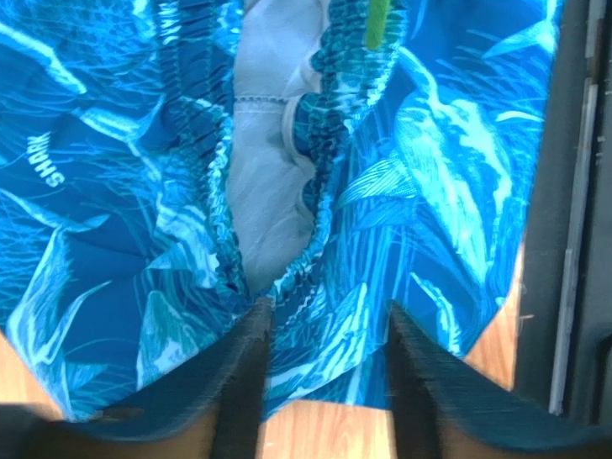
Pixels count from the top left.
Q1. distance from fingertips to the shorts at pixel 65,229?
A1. ~0.130 meters

